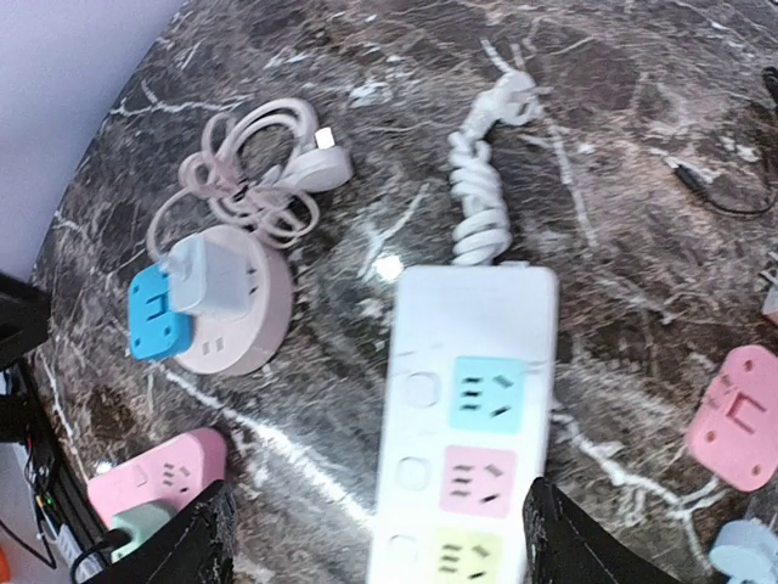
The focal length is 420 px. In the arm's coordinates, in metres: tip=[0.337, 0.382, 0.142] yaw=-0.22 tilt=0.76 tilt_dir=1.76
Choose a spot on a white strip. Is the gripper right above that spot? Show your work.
White strip: at (468, 414)
Spot straight below the gripper: (455, 450)
Error right in the image ≈ 0.006 m
Error up in the image ≈ 0.017 m
Image right, in the arm's axes = (cos(yaw), sin(yaw)) = (cos(-0.22), sin(-0.22)) = (0.976, -0.218)
Image up, in the arm's axes = (-sin(yaw), cos(yaw)) = (0.218, 0.976)
Move = error right · image right + error up · image up = 0.006 · (0.976, -0.218) + 0.017 · (0.218, 0.976) = (0.010, 0.015) m
Goal = tip + move = (0.337, 0.382) + (0.010, 0.015) = (0.347, 0.397) m
Length of the move = √(0.010² + 0.015²) = 0.018 m
Lined up (within 0.02 m)? 0.018 < 0.02, so yes
